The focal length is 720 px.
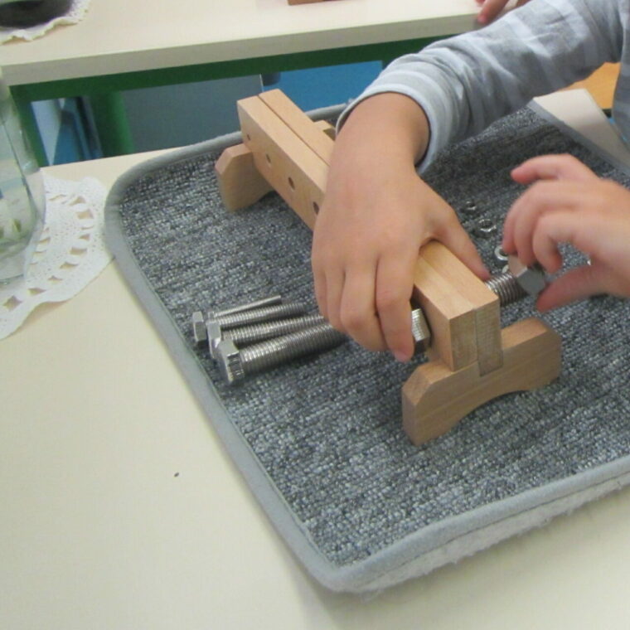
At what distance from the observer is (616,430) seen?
43 cm

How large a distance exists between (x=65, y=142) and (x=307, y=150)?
1.28m

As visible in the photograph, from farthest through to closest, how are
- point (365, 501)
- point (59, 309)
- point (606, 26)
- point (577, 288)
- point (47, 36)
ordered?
point (47, 36), point (606, 26), point (59, 309), point (577, 288), point (365, 501)

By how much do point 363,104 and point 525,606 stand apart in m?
0.42

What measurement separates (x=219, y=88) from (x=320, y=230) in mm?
1316

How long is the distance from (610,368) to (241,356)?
9.7 inches

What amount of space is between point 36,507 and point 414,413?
0.77ft

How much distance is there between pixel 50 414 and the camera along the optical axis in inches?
19.4

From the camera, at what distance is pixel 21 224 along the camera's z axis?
0.63m

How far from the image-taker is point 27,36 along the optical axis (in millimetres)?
875

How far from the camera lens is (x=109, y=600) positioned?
383 mm

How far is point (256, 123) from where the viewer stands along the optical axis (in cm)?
64

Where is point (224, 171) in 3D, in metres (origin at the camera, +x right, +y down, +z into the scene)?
(-0.08, -0.13, 0.65)

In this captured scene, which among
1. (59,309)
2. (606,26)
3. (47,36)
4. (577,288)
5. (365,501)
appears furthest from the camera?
(47,36)

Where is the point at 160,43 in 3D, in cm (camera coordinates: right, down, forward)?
(-18, -32, 85)

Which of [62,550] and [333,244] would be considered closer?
[62,550]

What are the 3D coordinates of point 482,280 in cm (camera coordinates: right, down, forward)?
(12, -2, 50)

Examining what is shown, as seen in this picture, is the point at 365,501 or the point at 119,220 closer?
the point at 365,501

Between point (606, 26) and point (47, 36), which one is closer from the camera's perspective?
point (606, 26)

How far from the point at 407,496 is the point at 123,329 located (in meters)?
0.27

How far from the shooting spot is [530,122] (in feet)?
2.43

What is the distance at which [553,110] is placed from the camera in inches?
30.2

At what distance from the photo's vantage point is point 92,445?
47cm
